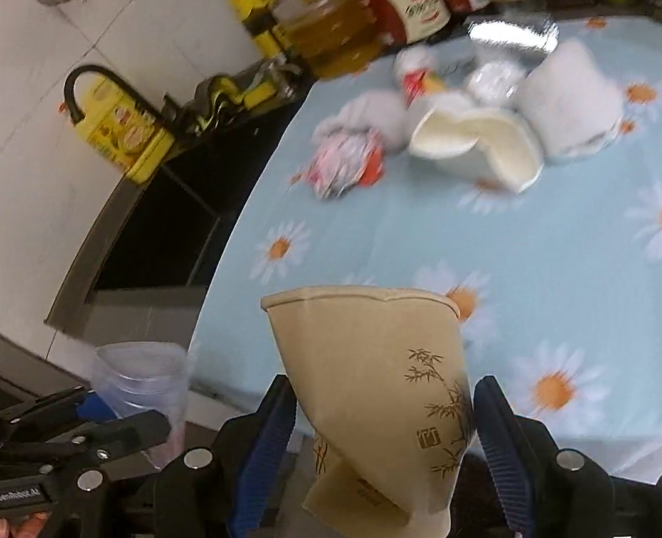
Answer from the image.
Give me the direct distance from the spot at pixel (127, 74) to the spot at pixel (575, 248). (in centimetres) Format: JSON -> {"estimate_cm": 90.3}
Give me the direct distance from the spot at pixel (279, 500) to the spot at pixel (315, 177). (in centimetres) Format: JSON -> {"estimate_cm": 116.4}
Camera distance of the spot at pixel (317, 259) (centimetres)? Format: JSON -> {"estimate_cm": 29.8}
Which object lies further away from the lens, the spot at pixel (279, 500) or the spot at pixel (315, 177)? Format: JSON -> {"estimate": "spot at pixel (279, 500)"}
